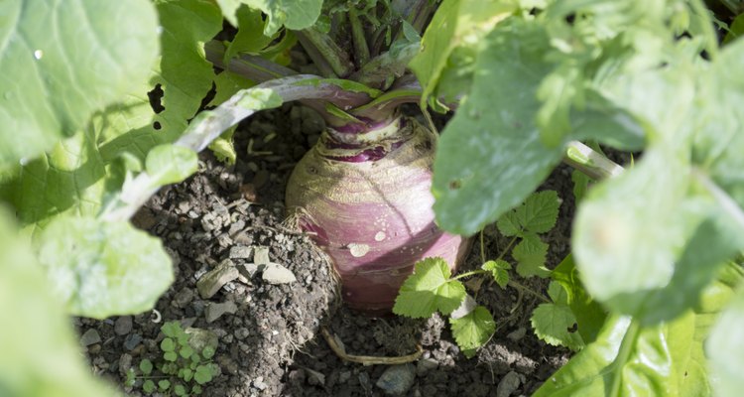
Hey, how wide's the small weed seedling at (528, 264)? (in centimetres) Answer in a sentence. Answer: I'd put it at 10.3 cm.
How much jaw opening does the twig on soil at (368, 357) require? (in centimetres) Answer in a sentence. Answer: My estimate is 0.6 cm.
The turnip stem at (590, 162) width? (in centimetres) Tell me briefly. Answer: Somewhere near 1.4 cm.
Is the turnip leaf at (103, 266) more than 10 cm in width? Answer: No.
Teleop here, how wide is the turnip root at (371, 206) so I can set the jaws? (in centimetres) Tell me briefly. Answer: Close to 12.8 cm.
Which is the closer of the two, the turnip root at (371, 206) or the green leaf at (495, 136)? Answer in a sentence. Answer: The green leaf is the nearer one.
